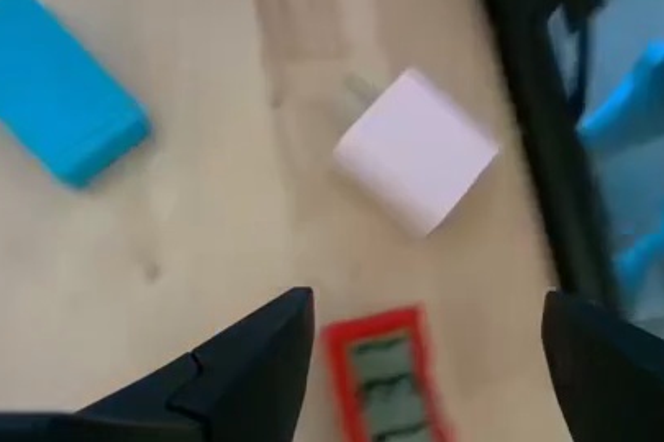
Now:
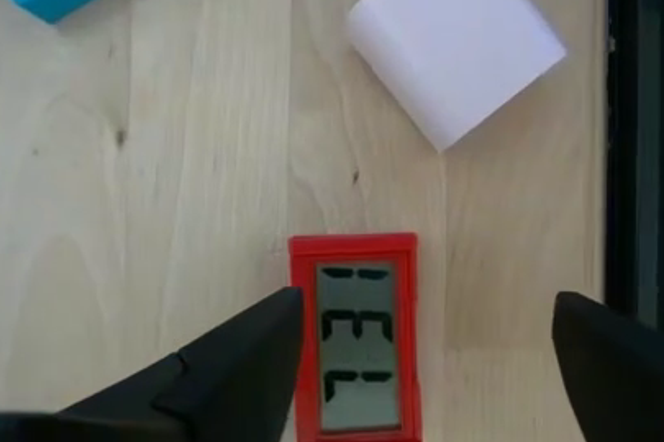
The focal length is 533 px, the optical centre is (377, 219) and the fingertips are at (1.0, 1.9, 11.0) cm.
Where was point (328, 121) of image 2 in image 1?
[325, 231]
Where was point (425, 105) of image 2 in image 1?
[406, 203]
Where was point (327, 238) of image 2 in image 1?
[349, 322]
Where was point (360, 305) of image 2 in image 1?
[387, 372]
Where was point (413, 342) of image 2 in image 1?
[435, 393]
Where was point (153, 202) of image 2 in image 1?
[188, 318]
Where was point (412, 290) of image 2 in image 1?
[424, 350]
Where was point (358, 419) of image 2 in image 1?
out of view
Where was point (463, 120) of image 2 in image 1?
[437, 209]
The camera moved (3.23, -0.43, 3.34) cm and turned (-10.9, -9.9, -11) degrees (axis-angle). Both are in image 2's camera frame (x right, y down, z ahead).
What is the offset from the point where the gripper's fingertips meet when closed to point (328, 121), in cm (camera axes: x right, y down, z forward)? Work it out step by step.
In image 1: (325, 231)
Lens distortion: small
With the camera's turn undone = (325, 231) rotated by (10.9, 9.9, 11) degrees = (425, 128)
Parallax in x = 425 − 328 = 97 px
Pixels from centre = 425 − 377 = 48 px
Depth = (focal length × move right − pixels from centre × move ahead) / parallax = (533 × 3.23 − 48 × 3.34) / 97 = (1721.59 − 160.32) / 97 = 1561.27 / 97 = 16.1 cm
Right of the camera = (x − centre x) × depth / focal length = (328 − 377) × 16.1 / 533 = -1.5 cm
Down from the camera = (y − centre y) × depth / focal length = (121 − 219) × 16.1 / 533 = -3.0 cm
From the fingertips = (right, down, depth) − fingertips = (-1.5, -3.0, 16.1) − (1.0, 1.9, 11.0) = (-2.5, -4.9, 5.1) cm
Between the fingers? no
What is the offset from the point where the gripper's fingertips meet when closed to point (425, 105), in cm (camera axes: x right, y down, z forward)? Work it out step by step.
In image 1: (406, 203)
Lens distortion: small
With the camera's turn undone = (406, 203) rotated by (10.9, 9.9, 11) degrees = (514, 114)
Parallax in x = 514 − 425 = 89 px
Pixels from centre = 514 − 377 = 137 px
Depth = (focal length × move right − pixels from centre × move ahead) / parallax = (533 × 3.23 − 137 × 3.34) / 89 = (1721.59 − 457.58) / 89 = 1264.01 / 89 = 14.2 cm
Right of the camera = (x − centre x) × depth / focal length = (425 − 377) × 14.2 / 533 = 1.3 cm
Down from the camera = (y − centre y) × depth / focal length = (105 − 219) × 14.2 / 533 = -3.0 cm
From the fingertips = (right, down, depth) − fingertips = (1.3, -3.0, 14.2) − (1.0, 1.9, 11.0) = (0.3, -4.9, 3.2) cm
Between the fingers? no
